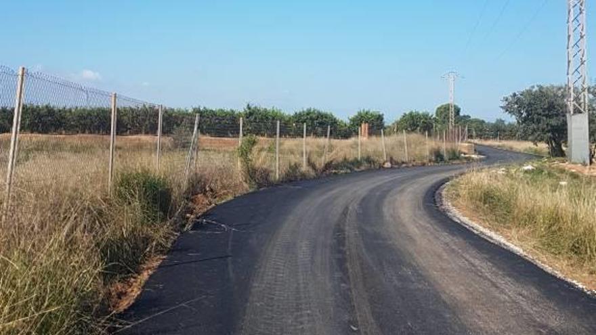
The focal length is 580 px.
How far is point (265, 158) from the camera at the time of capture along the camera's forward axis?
68.9ft

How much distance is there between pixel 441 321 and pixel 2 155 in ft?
18.2

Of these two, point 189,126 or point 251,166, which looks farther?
point 251,166

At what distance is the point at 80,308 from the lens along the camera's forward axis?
5152 mm

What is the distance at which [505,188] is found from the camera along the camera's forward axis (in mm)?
15070

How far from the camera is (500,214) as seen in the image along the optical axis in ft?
44.3

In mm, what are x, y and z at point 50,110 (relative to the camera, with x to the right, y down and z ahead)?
(-3588, -825, 8453)

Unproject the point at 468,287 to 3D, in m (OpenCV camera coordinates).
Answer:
(2.09, 1.48, 7.17)

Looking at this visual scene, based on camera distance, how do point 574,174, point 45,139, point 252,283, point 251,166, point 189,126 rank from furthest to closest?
point 574,174 → point 251,166 → point 189,126 → point 45,139 → point 252,283

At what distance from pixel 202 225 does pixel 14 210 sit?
4986 millimetres

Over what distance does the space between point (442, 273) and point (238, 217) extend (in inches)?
212

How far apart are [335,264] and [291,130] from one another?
25.4 m

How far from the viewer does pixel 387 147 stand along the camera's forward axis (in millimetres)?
38531

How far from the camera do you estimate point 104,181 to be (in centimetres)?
955

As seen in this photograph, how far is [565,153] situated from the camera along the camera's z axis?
42.8 m

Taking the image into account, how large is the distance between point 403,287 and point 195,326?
2800 millimetres

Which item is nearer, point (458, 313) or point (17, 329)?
point (17, 329)

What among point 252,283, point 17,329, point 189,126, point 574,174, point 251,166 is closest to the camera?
point 17,329

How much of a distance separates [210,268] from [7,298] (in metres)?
3.40

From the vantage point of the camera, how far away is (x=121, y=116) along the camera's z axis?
11.9 m

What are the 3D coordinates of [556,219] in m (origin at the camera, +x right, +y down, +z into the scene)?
(4.72, 0.95, 10.66)

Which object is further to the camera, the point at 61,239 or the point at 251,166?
the point at 251,166

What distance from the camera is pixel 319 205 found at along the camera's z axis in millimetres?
14781
